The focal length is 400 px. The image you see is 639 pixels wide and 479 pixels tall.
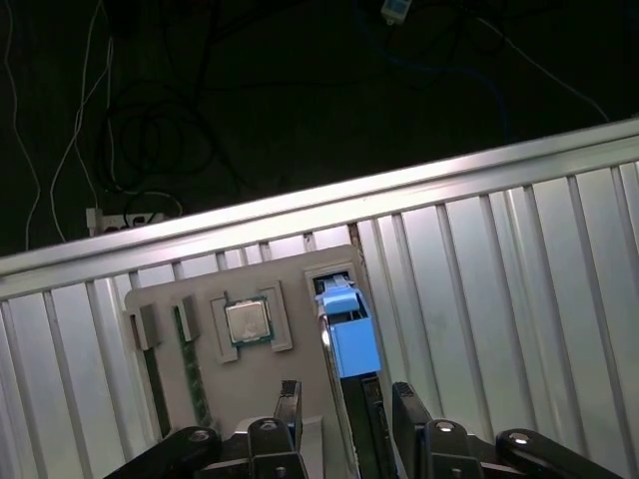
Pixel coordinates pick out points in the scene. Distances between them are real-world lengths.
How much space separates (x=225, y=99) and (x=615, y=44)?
1.196m

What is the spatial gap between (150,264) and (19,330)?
5.16 inches

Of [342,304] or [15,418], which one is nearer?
[342,304]

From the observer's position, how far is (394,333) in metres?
0.349

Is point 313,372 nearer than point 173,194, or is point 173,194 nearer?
point 313,372

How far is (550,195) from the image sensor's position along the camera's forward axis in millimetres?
348

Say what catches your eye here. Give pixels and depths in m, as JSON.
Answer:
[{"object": "square processor chip", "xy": [247, 321], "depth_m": 0.329}, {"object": "disk", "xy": [350, 343], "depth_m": 0.190}, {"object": "grey fixture plate", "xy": [300, 268], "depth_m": 0.342}, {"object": "green memory stick", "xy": [190, 374], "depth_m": 0.321}]

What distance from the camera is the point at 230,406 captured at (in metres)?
0.342

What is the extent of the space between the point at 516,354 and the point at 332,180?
89.7 centimetres

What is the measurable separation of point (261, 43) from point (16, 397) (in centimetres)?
111.5

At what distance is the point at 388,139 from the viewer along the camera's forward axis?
118.5cm

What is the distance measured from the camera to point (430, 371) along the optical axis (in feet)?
1.149

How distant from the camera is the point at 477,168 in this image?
1.140 feet

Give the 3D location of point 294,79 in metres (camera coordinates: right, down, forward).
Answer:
(-0.076, -0.496, 1.179)

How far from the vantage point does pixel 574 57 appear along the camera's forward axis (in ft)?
3.897

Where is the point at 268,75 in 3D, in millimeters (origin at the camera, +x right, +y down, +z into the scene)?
(-154, -508, 1179)

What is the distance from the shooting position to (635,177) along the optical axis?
0.348m

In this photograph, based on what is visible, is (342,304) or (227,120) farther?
(227,120)
